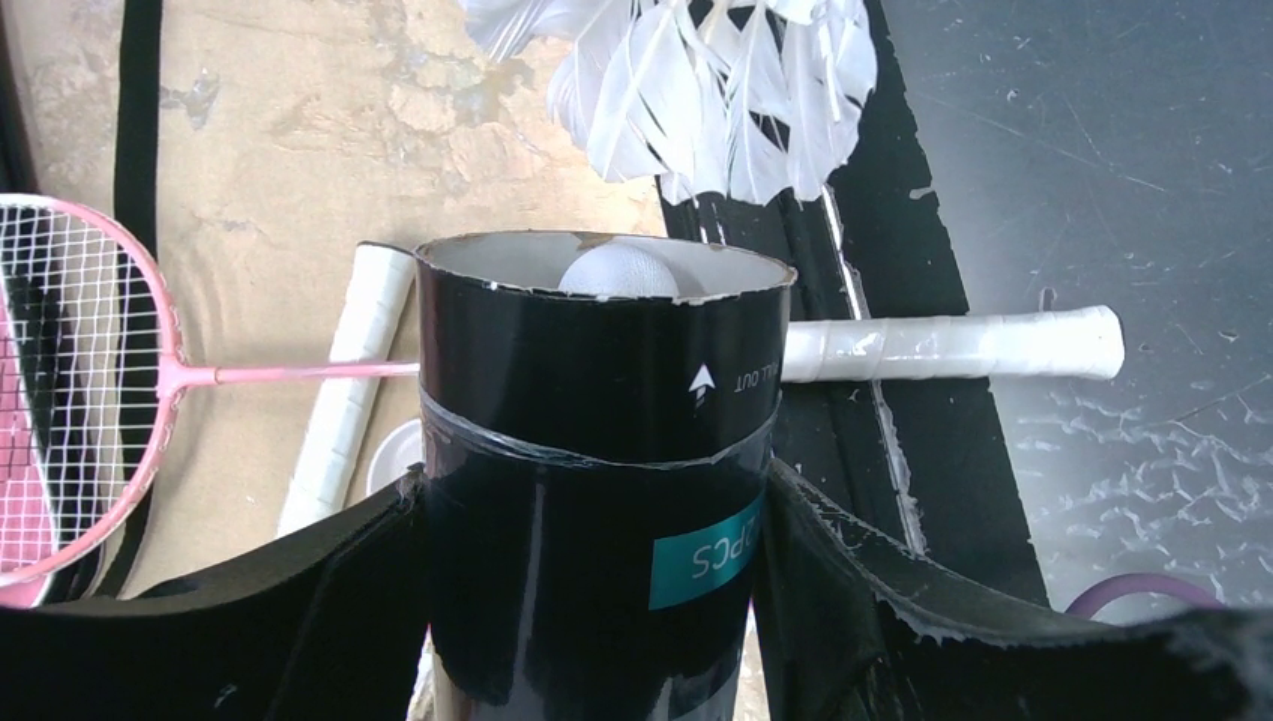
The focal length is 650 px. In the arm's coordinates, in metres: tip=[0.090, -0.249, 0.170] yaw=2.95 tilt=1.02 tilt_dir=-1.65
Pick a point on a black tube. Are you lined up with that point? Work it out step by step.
Black tube: at (598, 401)
Spot straight below the gripper: (612, 475)
Error right in the picture ≈ 0.011 m (measured in the arm's xy plane; from this camera angle, the point appears left of the landing spot)
Error up in the picture ≈ 0.009 m
Picture right, in the arm's axes = (cos(yaw), sin(yaw)) = (cos(2.95), sin(2.95)) = (-0.982, 0.190)
Picture up, in the arm's axes = (-sin(yaw), cos(yaw)) = (-0.190, -0.982)
Move = error right × picture right + error up × picture up = 0.011 × (-0.982, 0.190) + 0.009 × (-0.190, -0.982) = (-0.013, -0.007) m
New position = tip + move = (0.090, -0.249) + (-0.013, -0.007) = (0.077, -0.256) m
Length of the move = √((-0.013)² + (-0.007)²) = 0.015 m
Lined up (within 0.02 m)? 0.015 < 0.02, so yes
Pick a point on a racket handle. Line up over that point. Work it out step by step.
Racket handle: at (1041, 344)
Spot straight below the gripper: (612, 475)
Error right in the picture ≈ 0.148 m
Error up in the picture ≈ 0.054 m
Picture right, in the arm's axes = (cos(yaw), sin(yaw)) = (cos(2.95), sin(2.95)) = (-0.982, 0.190)
Picture up, in the arm's axes = (-sin(yaw), cos(yaw)) = (-0.190, -0.982)
Move = error right × picture right + error up × picture up = 0.148 × (-0.982, 0.190) + 0.054 × (-0.190, -0.982) = (-0.156, -0.025) m
New position = tip + move = (0.090, -0.249) + (-0.156, -0.025) = (-0.066, -0.274) m
Length of the move = √((-0.156)² + (-0.025)²) = 0.158 m
Already lined up (within 0.02 m)? 0.158 ≥ 0.02, so no
